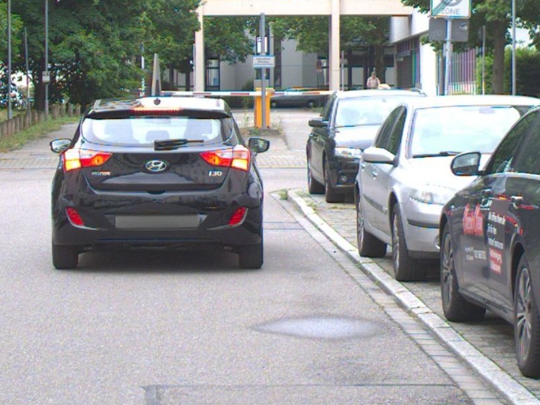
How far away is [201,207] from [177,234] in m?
0.51

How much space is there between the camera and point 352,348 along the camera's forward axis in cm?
1368

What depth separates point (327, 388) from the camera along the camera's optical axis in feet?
39.0

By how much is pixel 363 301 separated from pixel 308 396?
5.20m

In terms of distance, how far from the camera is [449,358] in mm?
13432

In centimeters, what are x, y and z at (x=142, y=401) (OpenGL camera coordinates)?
(-62, -96, -1133)

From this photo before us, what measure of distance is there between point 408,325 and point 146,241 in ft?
13.8

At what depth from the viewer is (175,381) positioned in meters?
12.2

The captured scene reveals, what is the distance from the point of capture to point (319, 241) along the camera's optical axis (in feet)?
75.6

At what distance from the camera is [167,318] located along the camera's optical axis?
15.4 metres

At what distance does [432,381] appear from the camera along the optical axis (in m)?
12.2

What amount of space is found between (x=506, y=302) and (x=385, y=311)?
2592mm

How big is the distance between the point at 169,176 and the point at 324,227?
22.5 ft

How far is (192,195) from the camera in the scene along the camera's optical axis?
18601mm

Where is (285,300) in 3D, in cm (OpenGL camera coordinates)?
(11, -70, -1676)

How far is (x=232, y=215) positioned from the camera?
1881 cm

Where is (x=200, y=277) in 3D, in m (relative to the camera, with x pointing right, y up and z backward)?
(-0.56, -0.60, -18.78)

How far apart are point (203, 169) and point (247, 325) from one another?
4028mm
